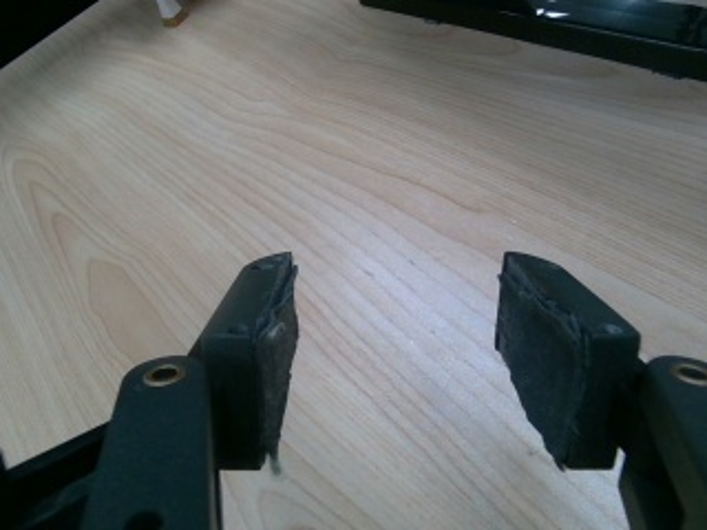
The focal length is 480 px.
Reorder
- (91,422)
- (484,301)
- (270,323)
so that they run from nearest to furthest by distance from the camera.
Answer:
(270,323), (484,301), (91,422)

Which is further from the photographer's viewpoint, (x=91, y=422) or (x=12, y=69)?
(x=12, y=69)

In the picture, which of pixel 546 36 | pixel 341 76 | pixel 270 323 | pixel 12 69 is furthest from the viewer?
pixel 12 69

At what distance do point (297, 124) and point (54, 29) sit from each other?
1.241 ft

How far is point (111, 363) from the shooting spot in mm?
205

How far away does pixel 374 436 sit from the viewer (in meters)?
0.154

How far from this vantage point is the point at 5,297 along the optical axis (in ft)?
0.829

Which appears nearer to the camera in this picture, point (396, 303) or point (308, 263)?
point (396, 303)

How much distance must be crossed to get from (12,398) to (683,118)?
0.999 feet

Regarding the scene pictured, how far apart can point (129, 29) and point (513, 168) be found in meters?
0.362

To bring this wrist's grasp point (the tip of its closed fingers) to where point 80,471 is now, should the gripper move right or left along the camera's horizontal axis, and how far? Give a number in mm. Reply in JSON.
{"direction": "left", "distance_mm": 47}

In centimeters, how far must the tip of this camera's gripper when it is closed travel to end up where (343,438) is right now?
6.9

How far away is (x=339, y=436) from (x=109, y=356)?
4.47 inches

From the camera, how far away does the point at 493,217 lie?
18.7 centimetres

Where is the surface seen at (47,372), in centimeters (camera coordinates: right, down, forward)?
(-13.6, 4.8, 21.4)

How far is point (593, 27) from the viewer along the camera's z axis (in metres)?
0.215

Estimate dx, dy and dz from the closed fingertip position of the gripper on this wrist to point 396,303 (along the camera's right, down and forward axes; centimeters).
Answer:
(0.6, 0.8, 6.7)

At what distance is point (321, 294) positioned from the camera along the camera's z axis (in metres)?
0.192

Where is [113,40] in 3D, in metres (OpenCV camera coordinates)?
(-0.200, -0.187, 0.400)

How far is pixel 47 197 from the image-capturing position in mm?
295

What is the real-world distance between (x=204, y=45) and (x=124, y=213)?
0.511 feet

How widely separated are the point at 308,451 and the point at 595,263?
0.381ft

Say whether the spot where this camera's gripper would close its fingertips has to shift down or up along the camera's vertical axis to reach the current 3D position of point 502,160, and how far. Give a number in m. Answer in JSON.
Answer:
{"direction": "up", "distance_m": 0.051}

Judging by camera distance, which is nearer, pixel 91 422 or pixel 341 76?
pixel 91 422

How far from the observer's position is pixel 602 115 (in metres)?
0.199

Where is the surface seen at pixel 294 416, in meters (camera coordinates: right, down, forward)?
(-0.020, 0.052, 0.167)

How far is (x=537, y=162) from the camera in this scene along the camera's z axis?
19.6 centimetres
